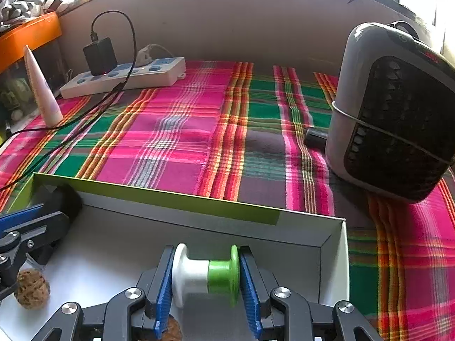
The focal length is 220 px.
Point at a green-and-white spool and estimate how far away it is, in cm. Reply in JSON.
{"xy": [191, 276], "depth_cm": 9.8}
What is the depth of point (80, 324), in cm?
5.8
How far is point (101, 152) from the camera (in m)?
0.205
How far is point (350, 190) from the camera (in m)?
0.150
